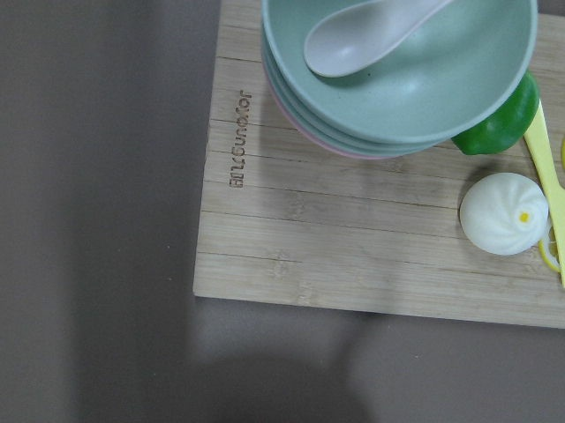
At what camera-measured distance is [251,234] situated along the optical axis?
0.997 ft

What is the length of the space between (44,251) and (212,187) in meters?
0.140

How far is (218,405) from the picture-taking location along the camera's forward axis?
32.5 centimetres

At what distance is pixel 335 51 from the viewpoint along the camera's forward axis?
23.6cm

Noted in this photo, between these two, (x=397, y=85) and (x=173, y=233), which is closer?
(x=397, y=85)

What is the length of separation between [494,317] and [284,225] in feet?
0.592

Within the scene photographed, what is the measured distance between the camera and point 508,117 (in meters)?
0.259

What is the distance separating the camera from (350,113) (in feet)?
0.773

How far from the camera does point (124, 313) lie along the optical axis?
12.52 inches

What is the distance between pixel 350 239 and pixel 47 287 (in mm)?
236

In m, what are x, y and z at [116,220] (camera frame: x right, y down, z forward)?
(-0.128, 0.008, 0.313)

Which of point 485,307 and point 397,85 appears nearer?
point 397,85

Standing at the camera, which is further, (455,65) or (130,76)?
(130,76)

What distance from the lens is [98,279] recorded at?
0.316 m

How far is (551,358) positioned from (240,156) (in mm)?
301

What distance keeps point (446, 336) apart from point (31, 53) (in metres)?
0.388

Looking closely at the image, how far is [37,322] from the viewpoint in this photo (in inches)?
12.43

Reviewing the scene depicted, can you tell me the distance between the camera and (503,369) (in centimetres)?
33.3

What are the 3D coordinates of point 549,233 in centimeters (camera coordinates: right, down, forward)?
(20.3, 1.8, 31.1)

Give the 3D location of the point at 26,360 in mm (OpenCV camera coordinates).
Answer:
(-200, 118, 317)

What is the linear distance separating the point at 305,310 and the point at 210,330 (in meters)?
0.077
